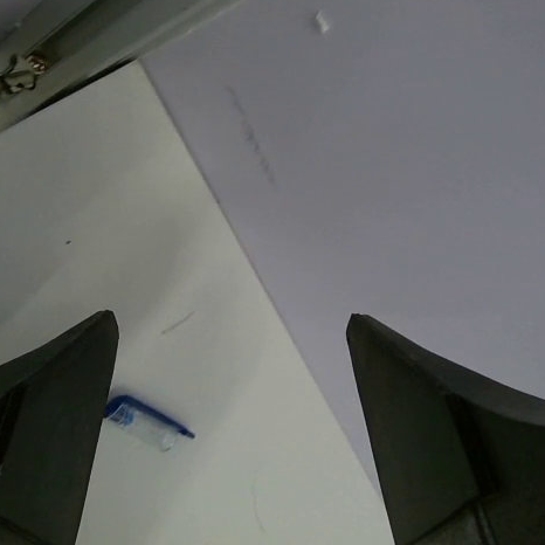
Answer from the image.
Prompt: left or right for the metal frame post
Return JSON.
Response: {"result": "left"}

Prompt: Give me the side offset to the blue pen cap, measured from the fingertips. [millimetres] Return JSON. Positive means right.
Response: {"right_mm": -39}

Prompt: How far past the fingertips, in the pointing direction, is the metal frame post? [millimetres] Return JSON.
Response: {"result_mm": 80}

